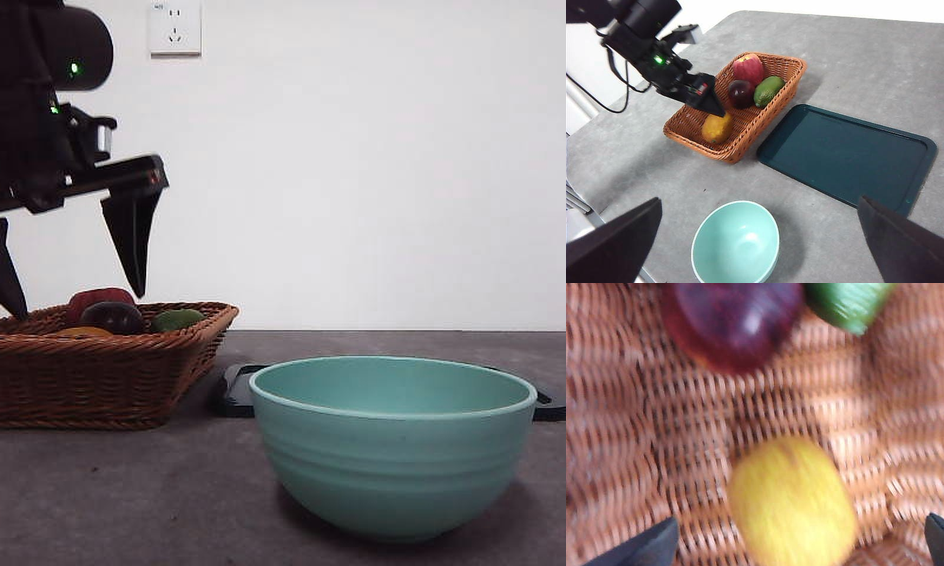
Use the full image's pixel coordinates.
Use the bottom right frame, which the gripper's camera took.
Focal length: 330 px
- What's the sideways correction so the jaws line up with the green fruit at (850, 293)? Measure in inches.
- Looks like 0.8 in to the right.
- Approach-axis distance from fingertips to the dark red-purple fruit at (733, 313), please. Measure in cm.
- Approximately 3.5 cm.
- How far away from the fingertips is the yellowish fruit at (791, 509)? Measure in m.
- 0.026 m in a straight line.
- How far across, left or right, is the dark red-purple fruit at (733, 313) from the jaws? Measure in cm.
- My estimate is 2.8 cm to the left.
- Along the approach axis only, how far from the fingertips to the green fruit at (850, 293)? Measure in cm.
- About 6.0 cm.
